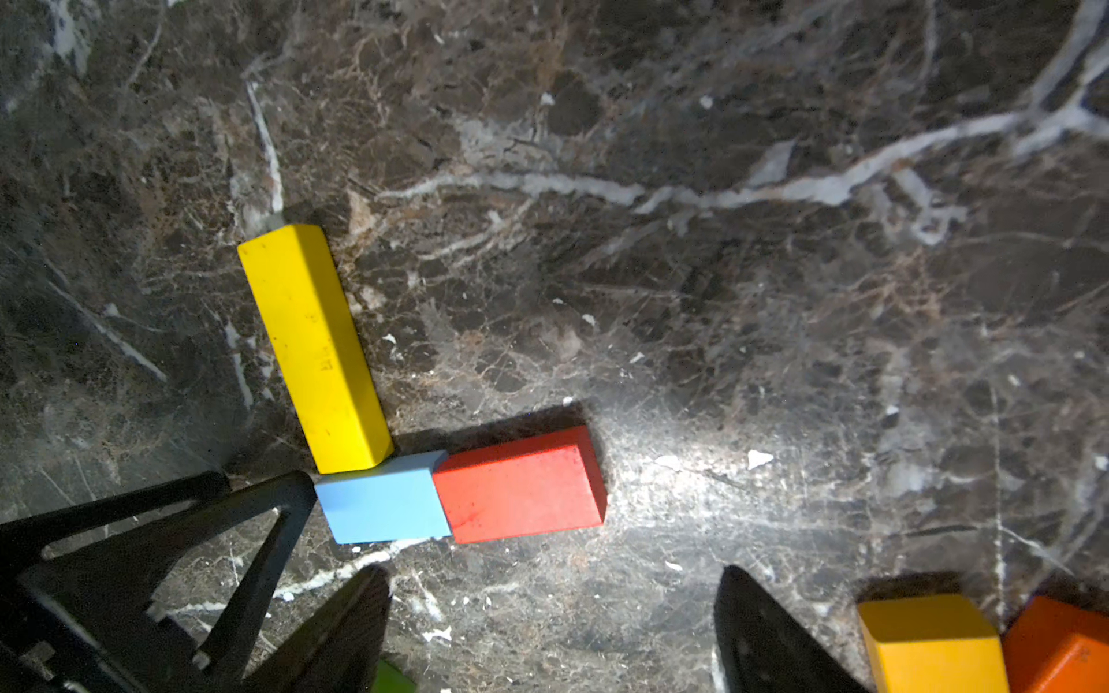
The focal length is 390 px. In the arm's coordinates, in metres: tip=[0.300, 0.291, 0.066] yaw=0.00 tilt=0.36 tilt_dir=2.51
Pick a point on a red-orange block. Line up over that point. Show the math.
Red-orange block: at (520, 486)
Going straight down, the gripper lands at: (584, 486)
Gap right in the image ≈ -0.023 m
Gap up in the image ≈ -0.004 m
Image right, in the arm's axes = (cos(yaw), sin(yaw)) = (cos(0.00), sin(0.00)) = (1.000, 0.000)
Image up, in the arm's axes = (-sin(yaw), cos(yaw)) = (0.000, 1.000)
Move = gap right · image right + gap up · image up = -0.023 · (1.000, 0.000) + (-0.004) · (0.000, 1.000) = (-0.023, -0.004) m
Target = tip + move = (0.300, 0.291) + (-0.023, -0.004) = (0.277, 0.287) m
Distance to move = √((-0.023)² + (-0.004)²) = 0.023 m
Already lined up (within 0.02 m)? 0.023 ≥ 0.02, so no
